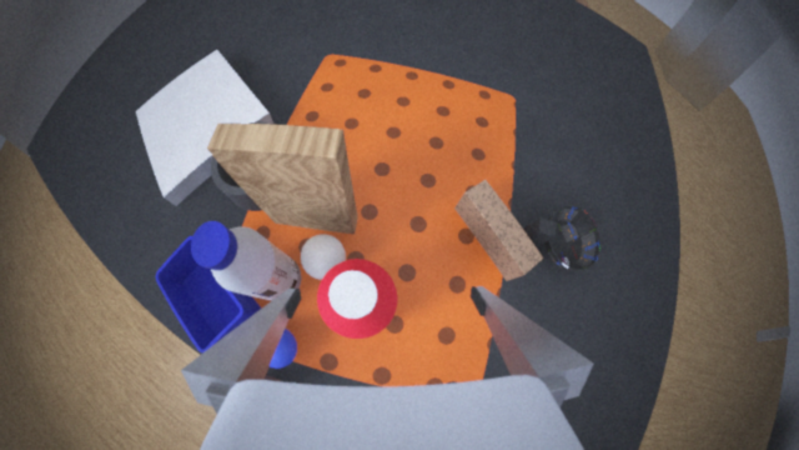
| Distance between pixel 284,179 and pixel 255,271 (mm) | 70 |
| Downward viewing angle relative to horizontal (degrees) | 71 |
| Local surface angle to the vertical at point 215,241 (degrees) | 90 |
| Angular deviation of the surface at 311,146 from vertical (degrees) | 89 |
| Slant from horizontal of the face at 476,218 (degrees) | 89 |
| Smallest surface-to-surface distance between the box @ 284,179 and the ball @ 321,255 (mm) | 11 |
